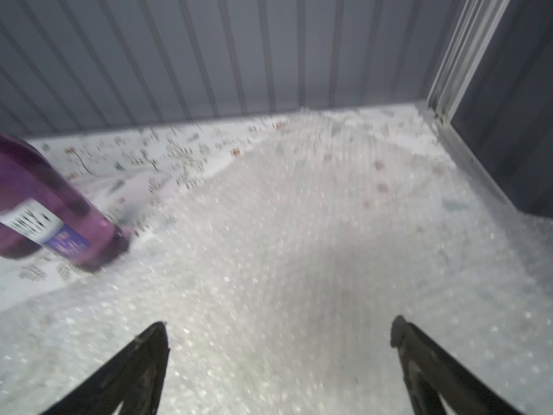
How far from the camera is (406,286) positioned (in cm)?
21.7

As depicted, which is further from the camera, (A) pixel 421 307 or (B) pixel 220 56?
(B) pixel 220 56

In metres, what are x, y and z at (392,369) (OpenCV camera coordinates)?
(0.091, 0.119, 0.181)

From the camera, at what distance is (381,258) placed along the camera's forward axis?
0.236m

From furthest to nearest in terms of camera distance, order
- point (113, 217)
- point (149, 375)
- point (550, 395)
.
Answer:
point (113, 217)
point (550, 395)
point (149, 375)

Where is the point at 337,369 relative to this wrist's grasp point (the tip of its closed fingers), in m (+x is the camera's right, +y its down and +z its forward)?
(0.044, 0.071, 0.090)

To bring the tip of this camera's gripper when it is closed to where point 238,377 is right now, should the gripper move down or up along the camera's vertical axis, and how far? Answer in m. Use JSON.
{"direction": "down", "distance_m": 0.077}

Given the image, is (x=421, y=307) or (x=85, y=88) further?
(x=85, y=88)

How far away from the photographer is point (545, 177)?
26.6 centimetres

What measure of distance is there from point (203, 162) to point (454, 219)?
1.100 ft

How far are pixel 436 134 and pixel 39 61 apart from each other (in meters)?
0.642

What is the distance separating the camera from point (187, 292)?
235 mm

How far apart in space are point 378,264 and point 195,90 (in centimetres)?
39.7

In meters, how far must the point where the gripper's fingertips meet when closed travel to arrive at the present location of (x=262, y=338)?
0.123

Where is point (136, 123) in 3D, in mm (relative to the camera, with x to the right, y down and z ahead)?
(-275, -154, 469)

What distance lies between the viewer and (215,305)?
225 millimetres

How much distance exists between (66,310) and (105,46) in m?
0.360

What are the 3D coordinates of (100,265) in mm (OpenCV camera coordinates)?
(-190, 58, 261)

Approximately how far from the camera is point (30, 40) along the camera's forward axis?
0.367 m

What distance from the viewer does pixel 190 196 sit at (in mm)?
315

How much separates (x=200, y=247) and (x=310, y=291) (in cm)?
12.8

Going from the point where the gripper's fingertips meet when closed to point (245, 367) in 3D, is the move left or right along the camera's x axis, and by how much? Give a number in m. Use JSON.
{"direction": "left", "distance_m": 0.030}

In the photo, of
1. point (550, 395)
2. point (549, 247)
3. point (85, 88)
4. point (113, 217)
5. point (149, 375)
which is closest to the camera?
point (149, 375)

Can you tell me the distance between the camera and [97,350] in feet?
0.697

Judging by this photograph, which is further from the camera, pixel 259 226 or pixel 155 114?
pixel 155 114

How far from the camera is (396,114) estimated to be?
38.6cm

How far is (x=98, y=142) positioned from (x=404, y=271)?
49.2 cm
